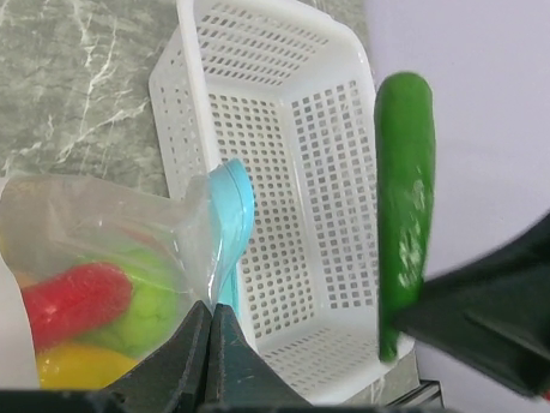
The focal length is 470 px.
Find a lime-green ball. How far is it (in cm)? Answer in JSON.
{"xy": [146, 325], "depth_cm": 24.8}
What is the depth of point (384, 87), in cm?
26.4
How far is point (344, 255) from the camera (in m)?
0.544
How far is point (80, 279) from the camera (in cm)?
23.5
